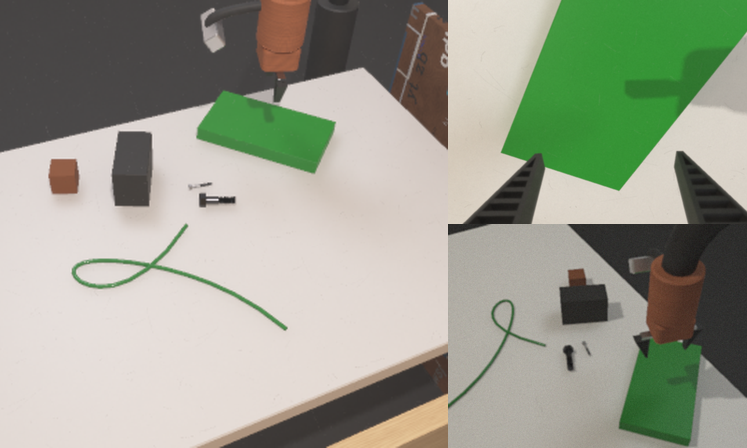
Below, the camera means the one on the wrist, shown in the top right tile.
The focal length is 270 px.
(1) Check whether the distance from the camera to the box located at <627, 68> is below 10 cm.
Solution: no
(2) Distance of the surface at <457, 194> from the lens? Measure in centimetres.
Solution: 29.3 cm
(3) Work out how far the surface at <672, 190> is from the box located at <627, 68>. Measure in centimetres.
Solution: 17.0 cm
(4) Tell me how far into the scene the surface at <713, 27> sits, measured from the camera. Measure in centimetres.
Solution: 16.9 cm
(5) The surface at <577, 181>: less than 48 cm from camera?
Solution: yes
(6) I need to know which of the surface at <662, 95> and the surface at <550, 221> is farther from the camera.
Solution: the surface at <550, 221>
